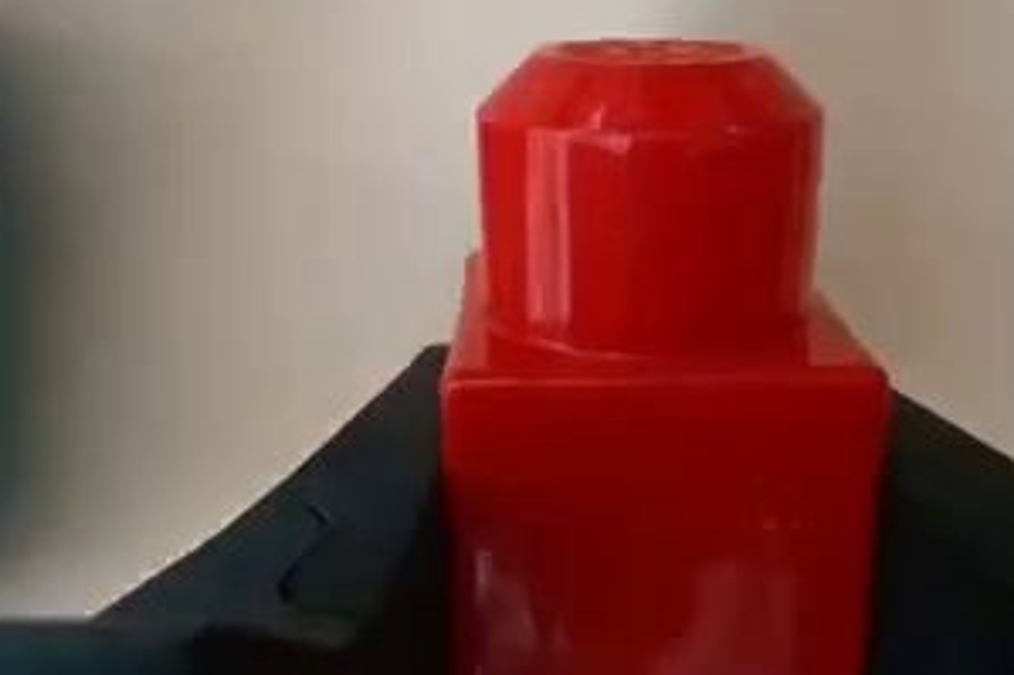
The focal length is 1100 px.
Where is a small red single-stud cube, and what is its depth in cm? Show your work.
Location: (666, 388)
Opposite edges: (446, 425), (883, 431)
Apparent span = √((883 - 446)² + (431 - 425)²) = 437 px
True span ≈ 3.1 cm
Depth = focal length × true span / apparent span = 1100 × 3.1 / 437 = 7.8 cm
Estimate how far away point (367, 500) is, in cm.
7.3
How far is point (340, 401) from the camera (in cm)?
19.8
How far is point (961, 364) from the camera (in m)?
0.180
